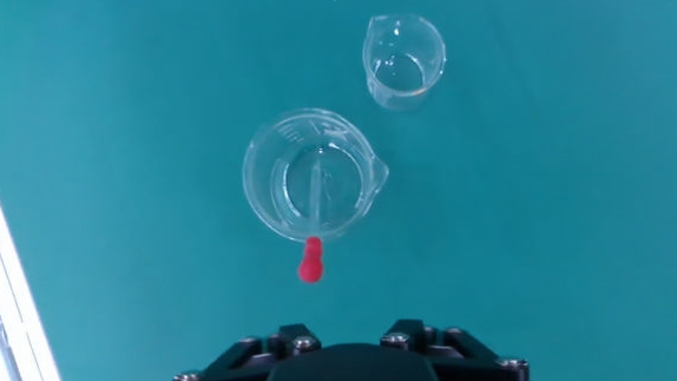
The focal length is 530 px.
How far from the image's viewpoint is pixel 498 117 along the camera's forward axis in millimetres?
449

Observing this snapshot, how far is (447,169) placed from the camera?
0.45m

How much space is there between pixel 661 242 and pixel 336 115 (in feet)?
0.96

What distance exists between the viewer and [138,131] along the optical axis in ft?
1.55

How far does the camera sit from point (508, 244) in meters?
0.44

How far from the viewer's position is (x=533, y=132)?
0.45 meters

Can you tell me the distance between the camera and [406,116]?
0.46 meters

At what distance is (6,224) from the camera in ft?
1.56

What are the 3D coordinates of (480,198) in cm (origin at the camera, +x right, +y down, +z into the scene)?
(12.0, 0.7, 44.7)

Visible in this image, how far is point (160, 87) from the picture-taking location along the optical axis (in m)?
0.47

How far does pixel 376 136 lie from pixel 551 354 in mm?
234

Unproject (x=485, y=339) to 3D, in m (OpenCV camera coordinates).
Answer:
(0.123, 0.125, 0.443)

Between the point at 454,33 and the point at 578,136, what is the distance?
13.6 centimetres

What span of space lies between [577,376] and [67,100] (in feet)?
1.62

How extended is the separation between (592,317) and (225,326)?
0.31 meters

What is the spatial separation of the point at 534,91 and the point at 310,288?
0.831 feet

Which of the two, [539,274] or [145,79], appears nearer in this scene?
[539,274]

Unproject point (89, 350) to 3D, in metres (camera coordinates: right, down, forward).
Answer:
(-0.215, 0.138, 0.468)

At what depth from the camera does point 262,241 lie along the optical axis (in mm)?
460

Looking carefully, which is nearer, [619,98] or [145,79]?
[619,98]
